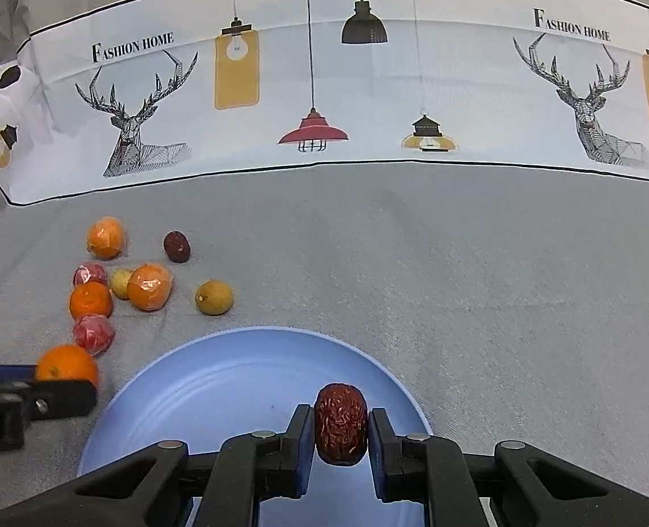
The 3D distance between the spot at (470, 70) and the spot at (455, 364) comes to 16.1 in.
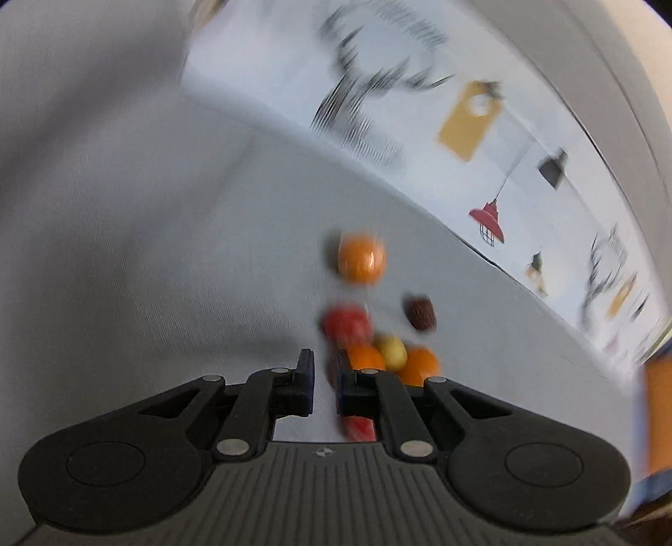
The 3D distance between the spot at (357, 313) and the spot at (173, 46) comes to 10.8 in.
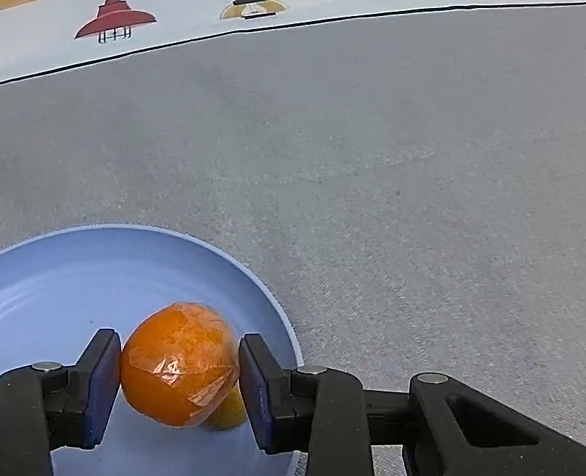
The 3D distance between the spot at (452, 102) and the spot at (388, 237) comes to 5.8 in.
